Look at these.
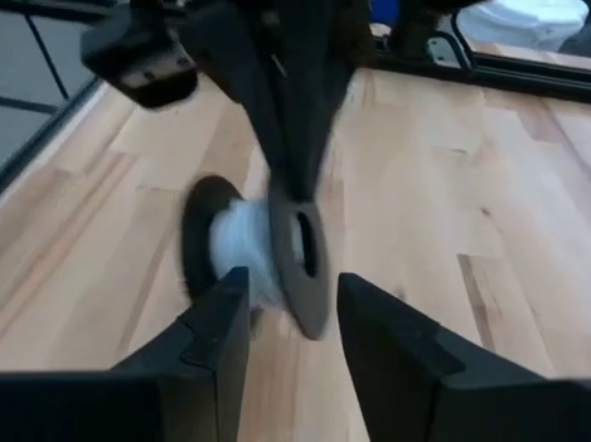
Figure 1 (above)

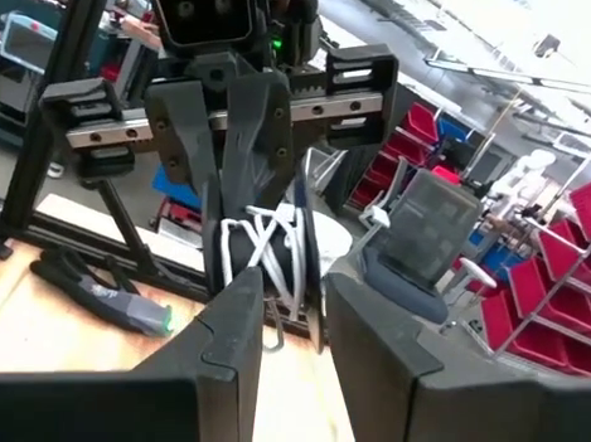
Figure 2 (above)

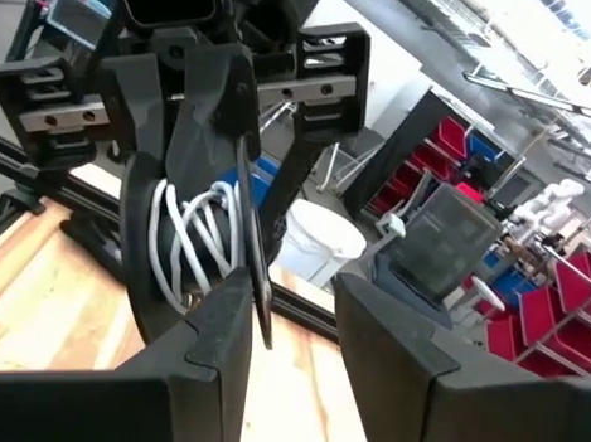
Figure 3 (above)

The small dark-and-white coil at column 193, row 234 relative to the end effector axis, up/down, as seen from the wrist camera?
up 4 millimetres
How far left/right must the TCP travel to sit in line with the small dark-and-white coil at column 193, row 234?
left 31 millimetres
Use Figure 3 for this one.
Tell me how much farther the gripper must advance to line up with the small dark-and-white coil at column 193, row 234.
about 25 millimetres
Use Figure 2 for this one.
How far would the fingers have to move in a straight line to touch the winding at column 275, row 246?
about 40 millimetres
